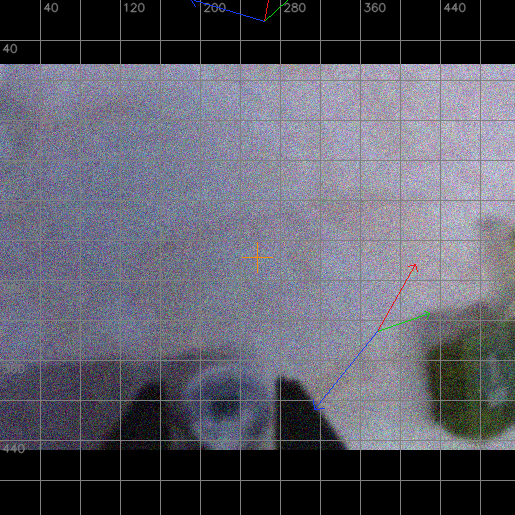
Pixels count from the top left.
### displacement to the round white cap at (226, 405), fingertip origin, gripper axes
0.1 cm right / 0.1 cm down / 0.2 cm back

